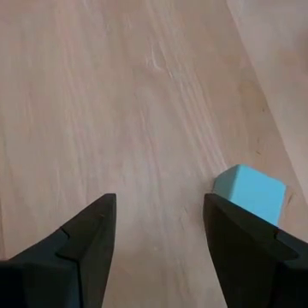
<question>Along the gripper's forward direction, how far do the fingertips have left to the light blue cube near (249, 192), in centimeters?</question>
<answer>3.5 cm ahead.</answer>
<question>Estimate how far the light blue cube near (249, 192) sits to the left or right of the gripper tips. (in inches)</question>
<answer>From here, 2.0 in right.</answer>
